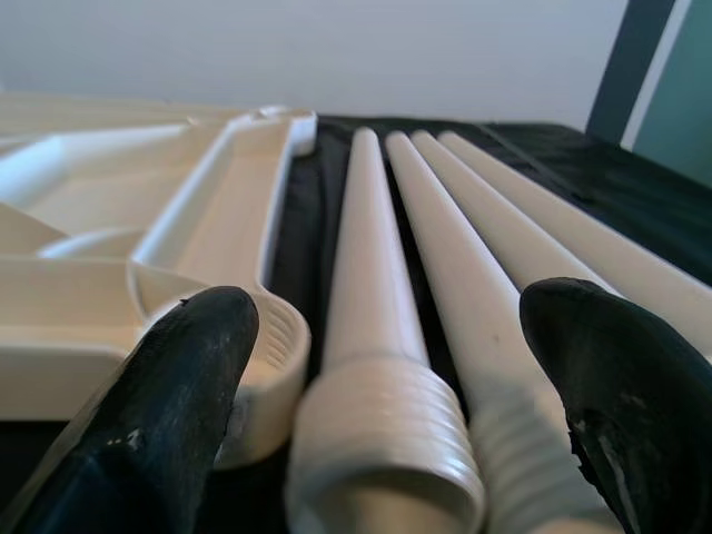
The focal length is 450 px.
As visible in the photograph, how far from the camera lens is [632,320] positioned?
0.071 m

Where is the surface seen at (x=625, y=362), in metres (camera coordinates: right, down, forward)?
(0.041, 0.015, 0.068)

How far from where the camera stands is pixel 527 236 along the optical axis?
0.252 m

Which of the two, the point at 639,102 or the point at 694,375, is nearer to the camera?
the point at 694,375

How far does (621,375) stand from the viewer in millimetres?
68

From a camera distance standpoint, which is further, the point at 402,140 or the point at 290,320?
the point at 402,140

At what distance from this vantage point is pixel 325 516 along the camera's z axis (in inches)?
3.89

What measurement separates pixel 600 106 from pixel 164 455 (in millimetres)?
779

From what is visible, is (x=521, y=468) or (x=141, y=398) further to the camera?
(x=521, y=468)

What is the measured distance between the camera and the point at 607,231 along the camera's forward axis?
0.260m

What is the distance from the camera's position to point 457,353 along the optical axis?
0.516 feet

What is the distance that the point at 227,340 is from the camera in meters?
0.081

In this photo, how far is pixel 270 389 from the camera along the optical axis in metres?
0.116

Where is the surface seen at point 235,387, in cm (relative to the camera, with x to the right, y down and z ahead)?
(-2.5, 2.5, 8.8)

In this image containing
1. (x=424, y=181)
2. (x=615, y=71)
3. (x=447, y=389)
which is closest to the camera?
(x=447, y=389)

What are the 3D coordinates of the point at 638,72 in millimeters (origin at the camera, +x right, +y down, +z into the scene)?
(414, -282, 661)

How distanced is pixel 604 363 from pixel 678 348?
0.035 feet

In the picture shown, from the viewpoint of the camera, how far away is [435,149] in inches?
17.18

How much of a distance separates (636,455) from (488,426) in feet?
0.174

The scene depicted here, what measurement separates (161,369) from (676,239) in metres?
0.355

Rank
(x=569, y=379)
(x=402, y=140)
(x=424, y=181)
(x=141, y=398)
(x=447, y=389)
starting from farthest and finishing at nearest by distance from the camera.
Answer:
(x=402, y=140), (x=424, y=181), (x=447, y=389), (x=569, y=379), (x=141, y=398)

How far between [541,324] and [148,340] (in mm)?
75

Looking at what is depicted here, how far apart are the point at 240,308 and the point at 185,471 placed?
0.116 feet
